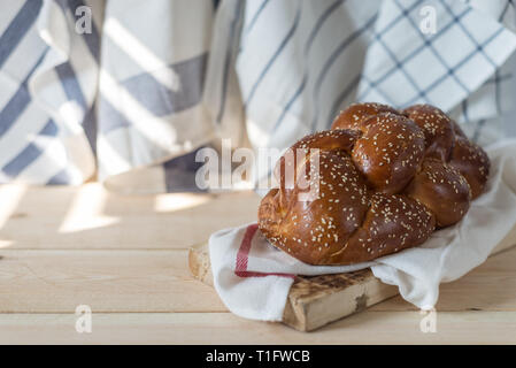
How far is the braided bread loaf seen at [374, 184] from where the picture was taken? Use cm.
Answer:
It's about 104 centimetres away.
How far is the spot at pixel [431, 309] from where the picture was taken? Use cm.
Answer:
It's about 103 centimetres away.
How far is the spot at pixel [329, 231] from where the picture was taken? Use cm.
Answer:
It's about 101 centimetres away.
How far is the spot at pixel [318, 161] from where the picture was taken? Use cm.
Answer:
It's about 103 centimetres away.
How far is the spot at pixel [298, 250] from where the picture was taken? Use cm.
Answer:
It's about 102 centimetres away.
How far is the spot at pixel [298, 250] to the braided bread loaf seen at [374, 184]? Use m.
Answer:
That's roughly 0.11 metres.
